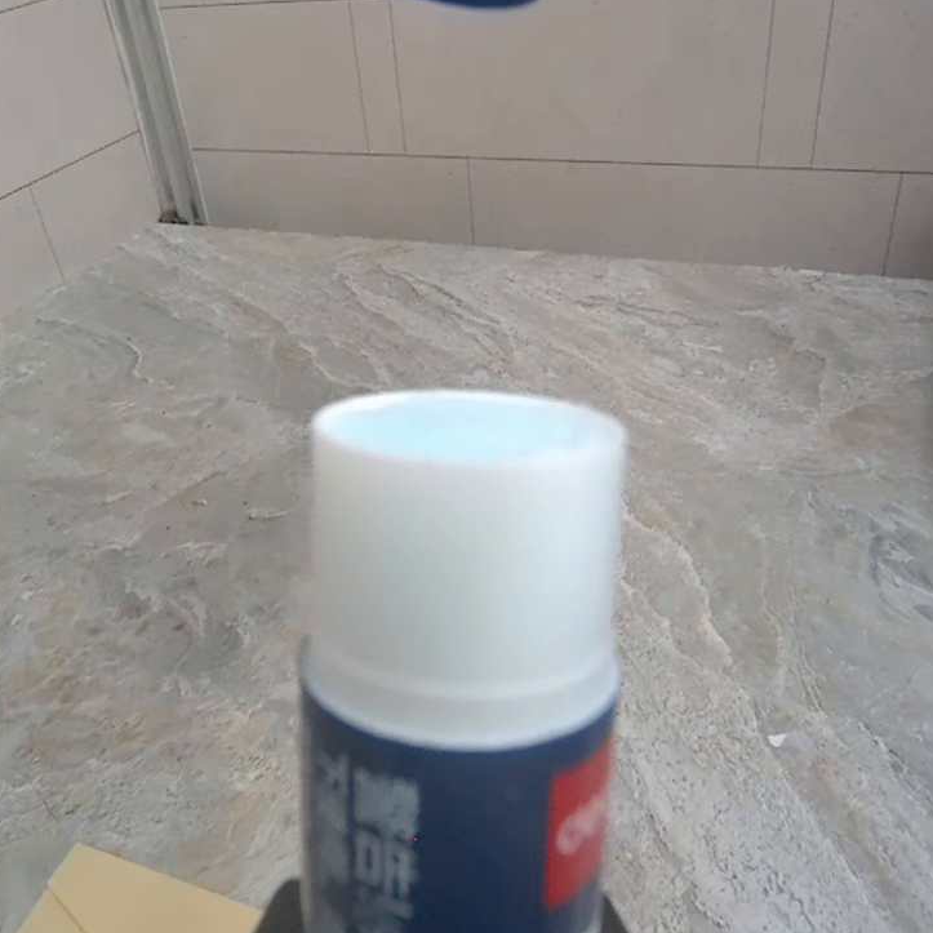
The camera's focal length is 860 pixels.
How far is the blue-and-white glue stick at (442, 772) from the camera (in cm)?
6.5
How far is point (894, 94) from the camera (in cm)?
59.3
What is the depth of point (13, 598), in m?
0.430
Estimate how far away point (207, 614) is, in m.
0.406
